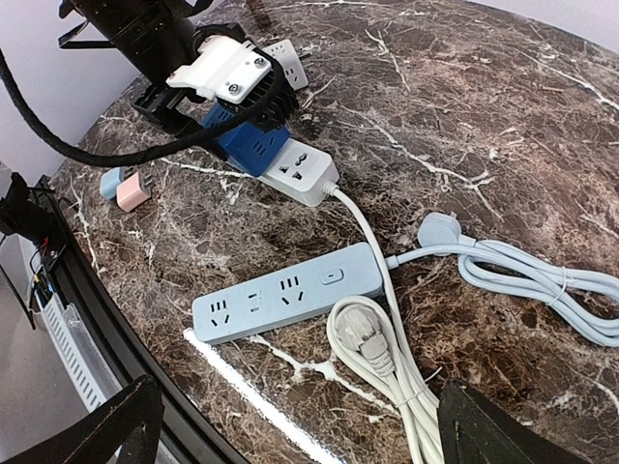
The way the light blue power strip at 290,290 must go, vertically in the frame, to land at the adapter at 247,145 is up.
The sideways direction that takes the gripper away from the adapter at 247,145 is right.
